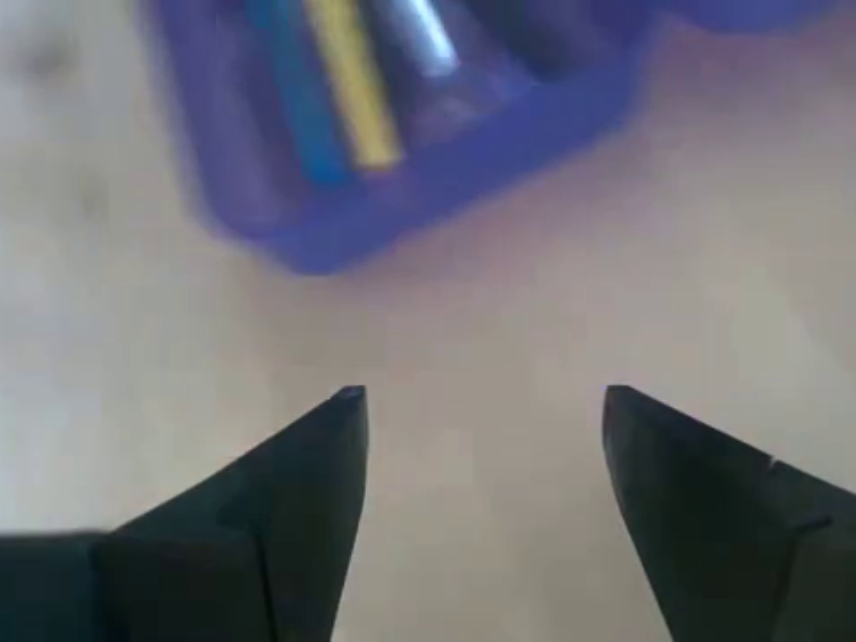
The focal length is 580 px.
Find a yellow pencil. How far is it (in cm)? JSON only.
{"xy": [359, 106], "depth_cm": 20.4}
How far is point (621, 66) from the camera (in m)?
0.152
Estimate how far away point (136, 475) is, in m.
0.177
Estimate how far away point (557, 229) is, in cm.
17.1
